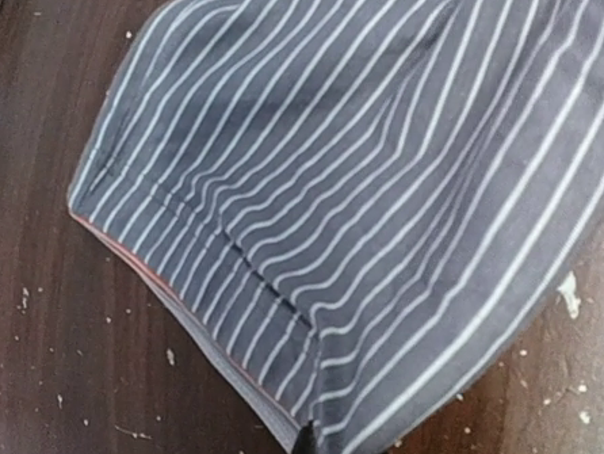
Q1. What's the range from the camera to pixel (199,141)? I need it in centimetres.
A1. 14.9 centimetres

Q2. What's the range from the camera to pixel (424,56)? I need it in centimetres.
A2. 12.5 centimetres

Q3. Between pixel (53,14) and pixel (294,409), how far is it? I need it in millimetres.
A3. 238 millimetres

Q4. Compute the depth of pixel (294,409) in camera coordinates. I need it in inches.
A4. 4.8 inches

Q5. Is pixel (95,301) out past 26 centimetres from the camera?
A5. no

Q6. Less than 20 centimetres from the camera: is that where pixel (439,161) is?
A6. yes

